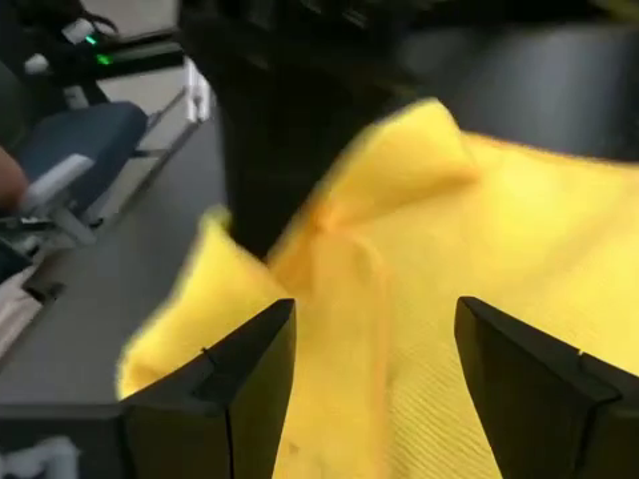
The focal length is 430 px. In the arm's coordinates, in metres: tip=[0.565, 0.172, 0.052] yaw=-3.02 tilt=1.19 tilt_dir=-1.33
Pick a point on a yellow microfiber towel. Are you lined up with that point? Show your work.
Yellow microfiber towel: pixel (602, 246)
Where the gripper would land if lowered straight down: (409, 410)
Error right in the picture ≈ 0.081 m
Error up in the picture ≈ 0.052 m
Picture right, in the arm's axes = (cos(yaw), sin(yaw)) = (cos(-3.02), sin(-3.02)) = (-0.993, -0.121)
Picture up, in the arm's axes = (-sin(yaw), cos(yaw)) = (0.121, -0.993)
Move = error right × picture right + error up × picture up = 0.081 × (-0.993, -0.121) + 0.052 × (0.121, -0.993) = (-0.074, -0.061) m
New position = tip + move = (0.565, 0.172) + (-0.074, -0.061) = (0.491, 0.111) m
Length of the move = √((-0.074)² + (-0.061)²) = 0.096 m
Lined up (within 0.02 m)? 0.096 ≥ 0.02, so no
